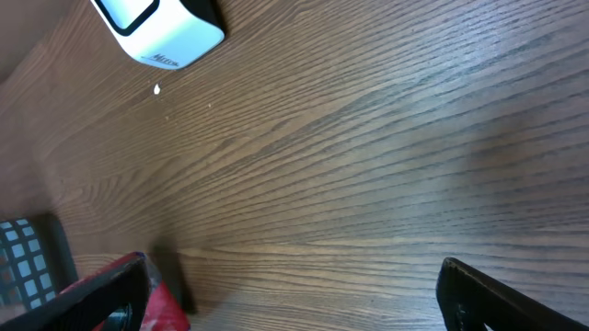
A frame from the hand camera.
- The white scanner: left or right of the hand?
- For the white scanner, it's left.
- Check the wrist cam and decide if the hand goes up or down to aim at the white scanner.
- Up.
- What is the projected distance from the fingertips to the white scanner along the approach direction?
- Estimated 21.2 centimetres.
